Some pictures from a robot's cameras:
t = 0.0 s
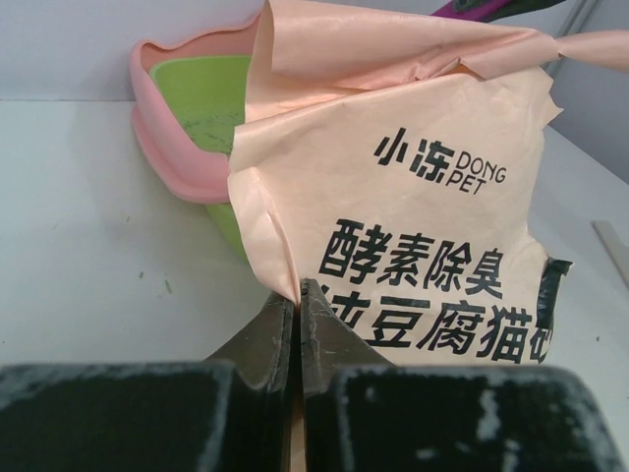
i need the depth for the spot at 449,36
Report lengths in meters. about 0.125 m
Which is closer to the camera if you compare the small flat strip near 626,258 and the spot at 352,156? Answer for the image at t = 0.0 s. the spot at 352,156
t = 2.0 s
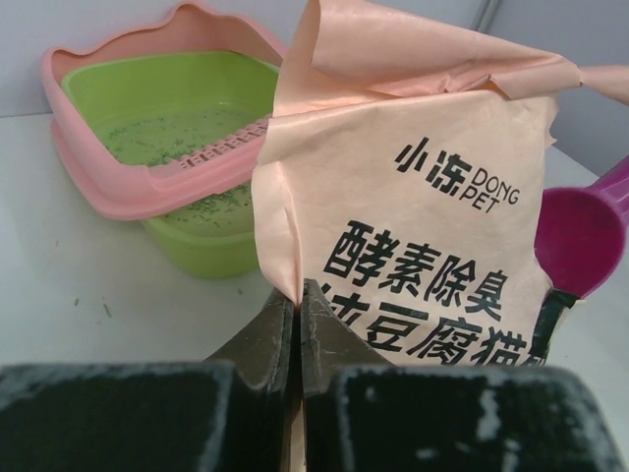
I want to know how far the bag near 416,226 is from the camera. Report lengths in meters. about 0.150 m
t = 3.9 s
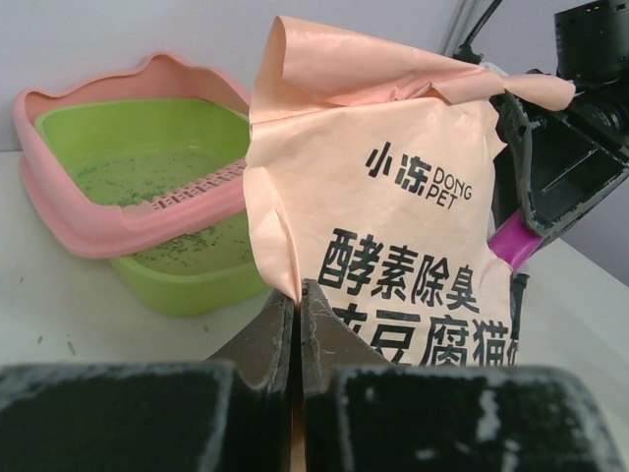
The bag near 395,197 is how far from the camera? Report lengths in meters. about 0.158 m
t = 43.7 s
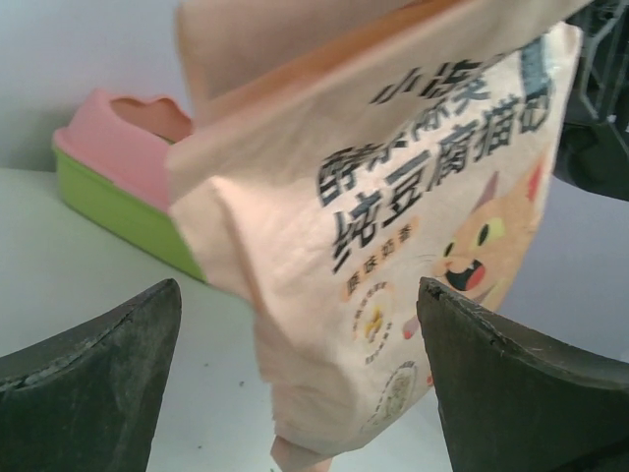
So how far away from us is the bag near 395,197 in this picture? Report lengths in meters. about 0.169 m
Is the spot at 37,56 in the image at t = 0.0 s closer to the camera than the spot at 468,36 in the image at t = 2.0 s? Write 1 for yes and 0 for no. 0
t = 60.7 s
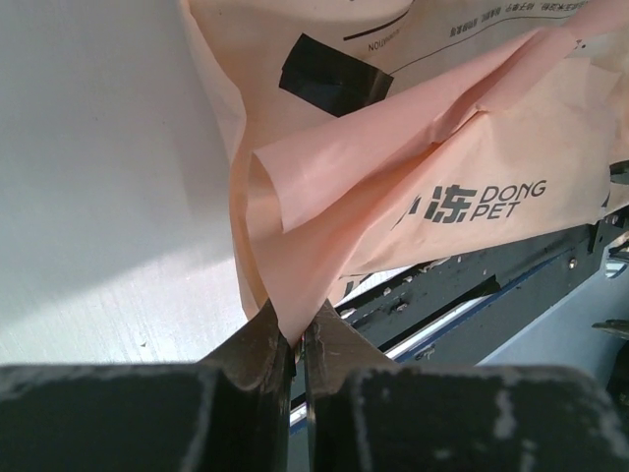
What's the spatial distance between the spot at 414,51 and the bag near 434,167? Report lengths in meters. about 0.081 m
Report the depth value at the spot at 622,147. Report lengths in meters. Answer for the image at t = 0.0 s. about 0.785 m
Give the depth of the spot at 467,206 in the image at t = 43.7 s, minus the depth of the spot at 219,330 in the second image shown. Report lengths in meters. -0.170 m
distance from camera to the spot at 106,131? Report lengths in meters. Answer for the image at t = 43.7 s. about 0.518 m
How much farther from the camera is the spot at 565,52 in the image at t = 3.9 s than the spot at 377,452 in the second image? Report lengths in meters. 0.293 m
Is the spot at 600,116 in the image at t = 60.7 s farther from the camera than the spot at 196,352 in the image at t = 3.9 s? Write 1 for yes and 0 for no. 0
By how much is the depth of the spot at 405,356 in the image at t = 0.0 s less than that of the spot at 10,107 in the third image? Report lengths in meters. 0.363 m
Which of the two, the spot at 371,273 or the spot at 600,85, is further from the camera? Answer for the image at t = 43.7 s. the spot at 600,85
